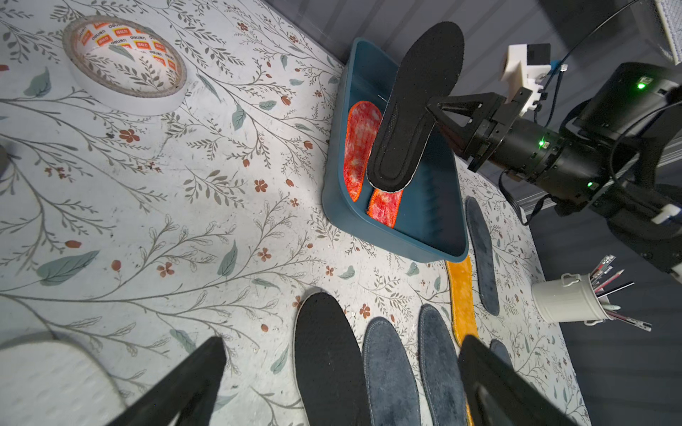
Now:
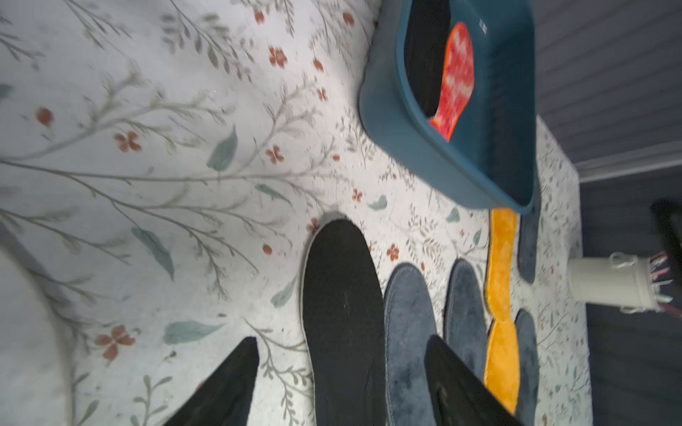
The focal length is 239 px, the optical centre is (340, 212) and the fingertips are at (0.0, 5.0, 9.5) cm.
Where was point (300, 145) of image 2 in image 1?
[282, 242]
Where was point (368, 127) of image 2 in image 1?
[330, 218]
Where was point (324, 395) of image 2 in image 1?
out of view
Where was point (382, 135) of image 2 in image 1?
[341, 223]
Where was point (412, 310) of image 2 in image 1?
[388, 357]
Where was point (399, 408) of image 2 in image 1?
out of view
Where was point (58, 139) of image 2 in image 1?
[123, 278]
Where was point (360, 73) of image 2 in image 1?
[321, 179]
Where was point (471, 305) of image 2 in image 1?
[441, 345]
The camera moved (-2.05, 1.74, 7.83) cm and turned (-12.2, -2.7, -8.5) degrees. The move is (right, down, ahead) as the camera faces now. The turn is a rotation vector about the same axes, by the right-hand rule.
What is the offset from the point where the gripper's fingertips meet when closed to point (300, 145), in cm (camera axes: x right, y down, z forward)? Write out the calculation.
Same point in image 1: (282, 242)
Lens distortion: small, but non-square pixels can throw off triangulation
Estimated depth ≈ 19.9 cm
Right of the camera ≈ -3.4 cm
Down from the camera ≈ -5.3 cm
Offset = (right, down, depth) − fingertips = (-3.4, -5.3, 19.9) − (0.0, 5.0, 9.5) = (-3.4, -10.3, 10.4) cm
Between the fingers? no
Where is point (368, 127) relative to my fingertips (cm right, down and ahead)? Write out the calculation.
Same point in image 1: (330, 218)
Lens distortion: small, but non-square pixels can throw off triangulation
Estimated depth ≈ 22.6 cm
Right of the camera ≈ 2.6 cm
Down from the camera ≈ -7.5 cm
Offset = (right, down, depth) − fingertips = (2.6, -7.5, 22.6) − (0.0, 5.0, 9.5) = (2.6, -12.5, 13.1) cm
Between the fingers? no
